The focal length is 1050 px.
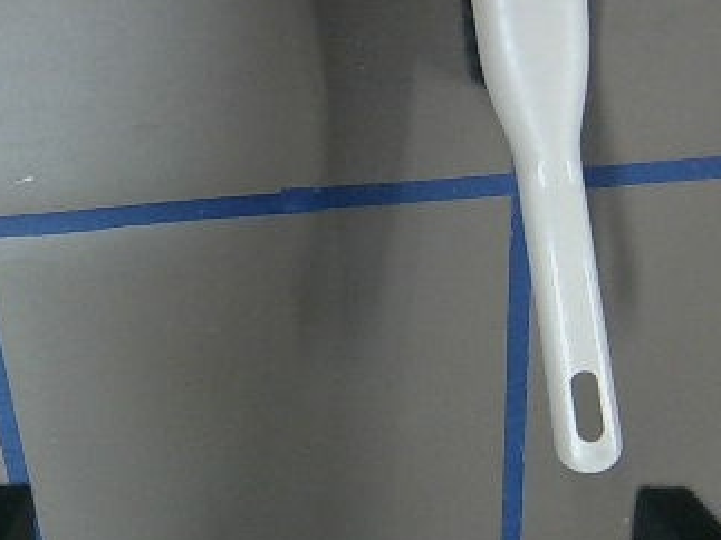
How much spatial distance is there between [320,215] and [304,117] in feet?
0.147

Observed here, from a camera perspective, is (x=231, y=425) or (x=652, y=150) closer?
(x=652, y=150)

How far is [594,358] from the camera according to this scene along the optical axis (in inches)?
15.46

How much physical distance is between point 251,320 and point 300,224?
5.2cm

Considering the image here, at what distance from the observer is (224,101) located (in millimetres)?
422

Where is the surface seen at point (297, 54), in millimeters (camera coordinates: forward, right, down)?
(417, -25, -86)

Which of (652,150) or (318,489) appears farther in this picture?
(318,489)

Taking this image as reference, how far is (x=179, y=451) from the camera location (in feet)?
1.632

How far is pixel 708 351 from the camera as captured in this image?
1.638 ft

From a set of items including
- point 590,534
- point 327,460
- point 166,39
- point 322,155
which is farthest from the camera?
point 590,534

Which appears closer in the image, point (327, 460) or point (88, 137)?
point (88, 137)

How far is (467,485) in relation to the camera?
52.1 centimetres

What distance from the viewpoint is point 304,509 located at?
0.519 m

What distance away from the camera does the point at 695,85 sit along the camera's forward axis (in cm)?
43.9

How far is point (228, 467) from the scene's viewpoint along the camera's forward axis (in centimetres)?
50.4

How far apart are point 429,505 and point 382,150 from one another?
19.0 centimetres

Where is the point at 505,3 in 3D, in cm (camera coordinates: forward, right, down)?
(35.5, 4.8, -8.9)

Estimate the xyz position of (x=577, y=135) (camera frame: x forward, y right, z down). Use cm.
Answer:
(37.9, 7.6, -4.8)

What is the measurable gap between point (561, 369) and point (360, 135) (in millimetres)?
125

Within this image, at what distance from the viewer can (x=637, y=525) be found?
0.148m

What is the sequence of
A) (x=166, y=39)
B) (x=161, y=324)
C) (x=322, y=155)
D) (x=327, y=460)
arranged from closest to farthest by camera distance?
(x=166, y=39)
(x=322, y=155)
(x=161, y=324)
(x=327, y=460)

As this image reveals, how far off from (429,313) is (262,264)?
79 mm

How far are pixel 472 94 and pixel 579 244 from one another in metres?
0.084
